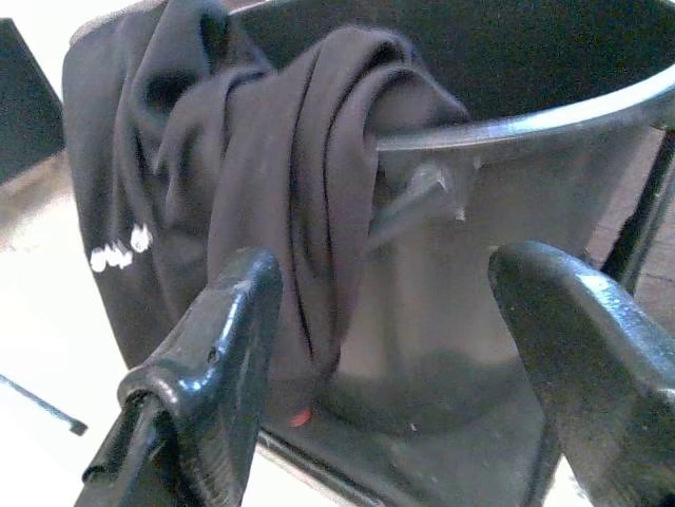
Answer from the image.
closest to cam between the spot at x=290, y=466 and the spot at x=252, y=171? -> spot at x=252, y=171
closest to cam between the spot at x=346, y=219 and the spot at x=445, y=486? -> spot at x=346, y=219
Estimate how far from the lens the spot at x=217, y=187 is. Give it in m. No need to be exact. Just the number. -> 0.16
what is distance of the spot at x=346, y=265 to the camera
Give it in m. No need to be exact. Just the number. -> 0.16
Quick one: depth of the spot at x=320, y=262? Give it in m. No need to be exact. Just the number. -> 0.16
If you stretched a string from the spot at x=217, y=187 straight to the spot at x=320, y=262, how long would it be? Give it in m. No need to be exact. Just the number. -> 0.05
